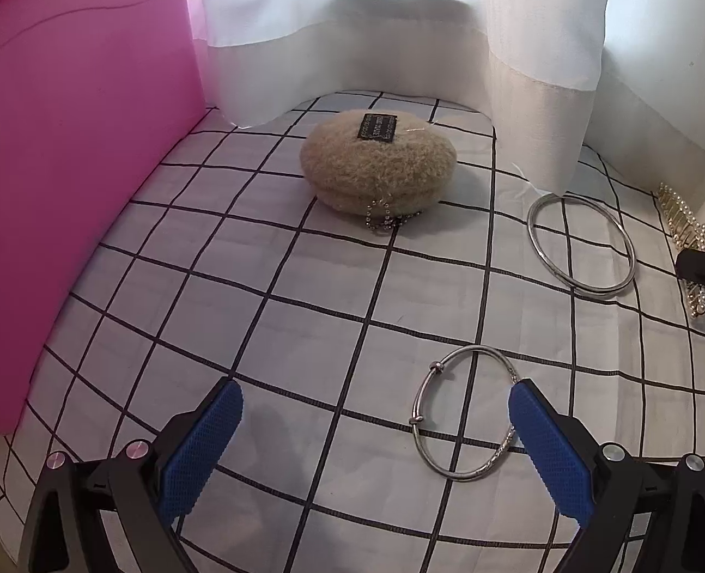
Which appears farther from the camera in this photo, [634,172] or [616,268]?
[634,172]

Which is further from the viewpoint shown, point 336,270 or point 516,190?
point 516,190

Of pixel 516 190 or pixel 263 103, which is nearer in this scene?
pixel 516 190

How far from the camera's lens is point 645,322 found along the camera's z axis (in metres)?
0.128

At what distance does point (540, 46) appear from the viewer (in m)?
0.109

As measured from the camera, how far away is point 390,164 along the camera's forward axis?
0.455 ft

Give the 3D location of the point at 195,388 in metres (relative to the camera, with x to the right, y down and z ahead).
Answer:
(-0.068, 0.044, 0.129)

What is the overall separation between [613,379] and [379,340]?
0.371ft

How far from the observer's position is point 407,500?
0.336 ft

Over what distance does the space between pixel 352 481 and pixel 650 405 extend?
0.475ft

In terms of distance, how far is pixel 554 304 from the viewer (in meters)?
0.138

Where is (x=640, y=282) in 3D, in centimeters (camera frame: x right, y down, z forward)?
(16.7, -0.2, 14.0)

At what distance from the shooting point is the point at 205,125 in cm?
23.6

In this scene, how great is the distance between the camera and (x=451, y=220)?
0.166 meters

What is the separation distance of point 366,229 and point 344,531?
0.137 m

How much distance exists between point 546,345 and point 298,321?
0.110 m

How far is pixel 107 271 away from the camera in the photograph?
0.542 ft

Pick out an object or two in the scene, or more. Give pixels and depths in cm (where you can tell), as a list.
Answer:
- pink box wall (60, 183)
- checked cloth (321, 347): 13.6 cm
- beaded silver bangle (464, 414)
- fuzzy beige round pouch (377, 160): 13.9 cm
- plain silver bangle (581, 245)
